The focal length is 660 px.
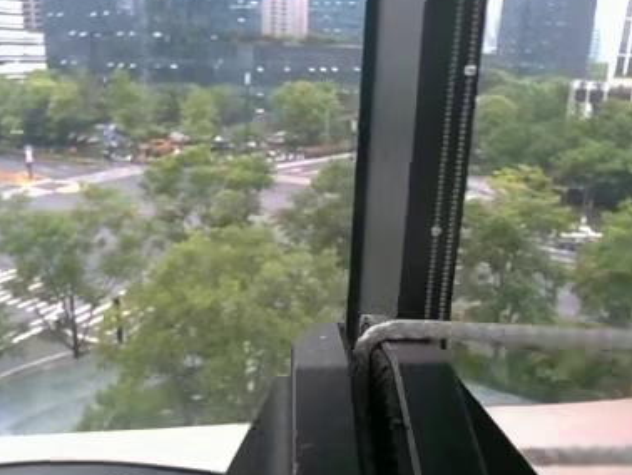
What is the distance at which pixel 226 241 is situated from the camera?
3.100ft

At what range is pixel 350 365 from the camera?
8.3 cm

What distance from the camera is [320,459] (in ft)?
0.216

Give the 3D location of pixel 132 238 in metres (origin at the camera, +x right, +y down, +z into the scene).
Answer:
(-0.256, 0.002, 0.920)

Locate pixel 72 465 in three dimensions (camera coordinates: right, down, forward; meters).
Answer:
(-0.144, 0.135, 0.374)

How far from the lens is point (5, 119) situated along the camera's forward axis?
0.872 m

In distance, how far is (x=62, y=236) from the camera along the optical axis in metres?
0.905

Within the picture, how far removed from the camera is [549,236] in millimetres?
997

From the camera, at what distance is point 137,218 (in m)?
0.909

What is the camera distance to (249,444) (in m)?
0.073
